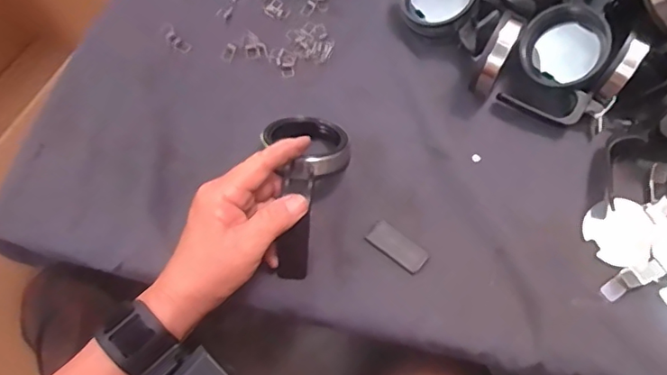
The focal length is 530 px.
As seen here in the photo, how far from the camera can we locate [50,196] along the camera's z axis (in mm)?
442

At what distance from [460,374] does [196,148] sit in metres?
0.299

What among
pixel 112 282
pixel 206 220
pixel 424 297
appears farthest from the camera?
pixel 112 282

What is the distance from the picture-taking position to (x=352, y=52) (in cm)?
50.1

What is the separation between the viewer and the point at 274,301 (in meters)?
0.408

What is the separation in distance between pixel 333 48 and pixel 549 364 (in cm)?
33.1

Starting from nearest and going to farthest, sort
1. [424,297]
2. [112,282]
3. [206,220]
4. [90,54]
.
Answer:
[206,220]
[424,297]
[112,282]
[90,54]

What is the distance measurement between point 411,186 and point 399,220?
33 mm

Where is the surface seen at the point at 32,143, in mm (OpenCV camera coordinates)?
(-250, -36, 463)

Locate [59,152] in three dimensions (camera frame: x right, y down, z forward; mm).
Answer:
(-226, -28, 459)

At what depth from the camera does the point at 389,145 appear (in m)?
0.459

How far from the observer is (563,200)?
427mm

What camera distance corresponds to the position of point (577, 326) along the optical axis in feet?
1.256

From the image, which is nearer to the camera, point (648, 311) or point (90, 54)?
point (648, 311)

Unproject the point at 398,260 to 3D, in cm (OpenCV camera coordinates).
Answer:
(5.2, 5.8, 41.4)

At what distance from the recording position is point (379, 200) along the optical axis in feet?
1.425

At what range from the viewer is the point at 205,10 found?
526 mm

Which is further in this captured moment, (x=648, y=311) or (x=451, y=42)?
(x=451, y=42)

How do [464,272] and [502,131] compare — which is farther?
[502,131]

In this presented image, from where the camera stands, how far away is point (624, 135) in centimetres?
42.6

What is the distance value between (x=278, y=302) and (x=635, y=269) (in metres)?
0.275

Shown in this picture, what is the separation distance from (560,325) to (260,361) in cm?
55.6

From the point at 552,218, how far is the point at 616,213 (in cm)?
5.2
